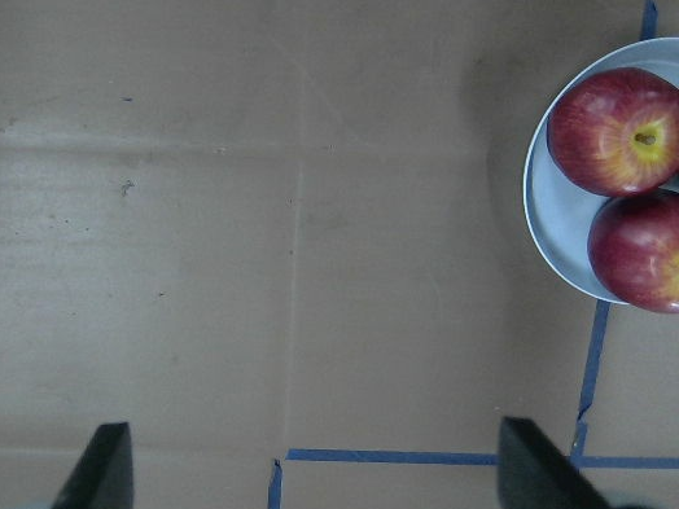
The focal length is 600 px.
If I add a logo on one half, which half keeps it off the apple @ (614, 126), right or left?
A. left B. right
Answer: A
Moving sideways at a steady speed, the plate @ (559, 210) would exit the picture slowest by heading which way, left or right?
A. right B. left
Answer: B
To approach the apple from its side facing away from the gripper, should you come in from the left or right, in the camera's view?
A. left B. right
Answer: B
